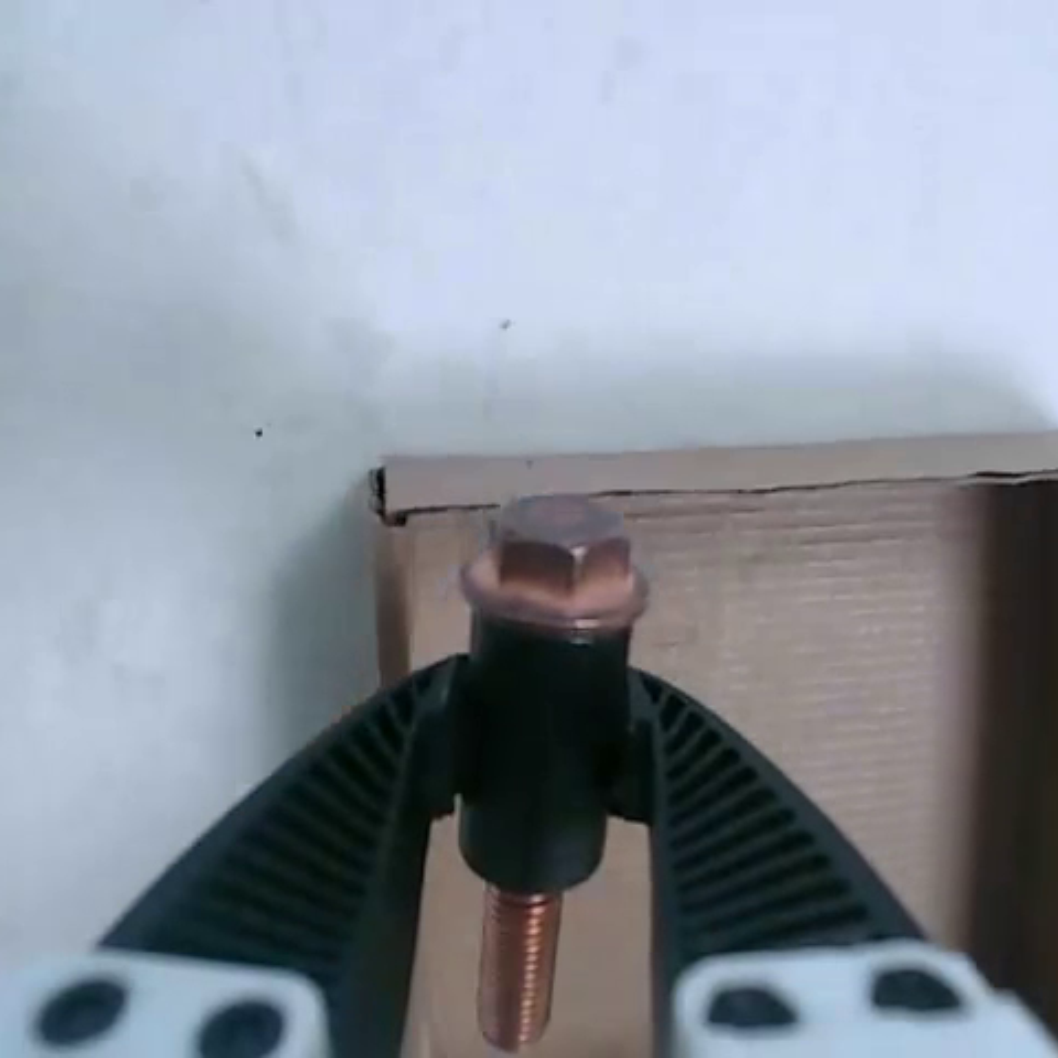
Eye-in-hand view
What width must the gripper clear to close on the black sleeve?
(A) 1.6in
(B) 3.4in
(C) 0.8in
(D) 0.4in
C
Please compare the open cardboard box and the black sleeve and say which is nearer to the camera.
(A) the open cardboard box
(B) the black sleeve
B
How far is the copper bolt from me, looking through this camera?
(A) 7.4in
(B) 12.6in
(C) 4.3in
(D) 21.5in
C
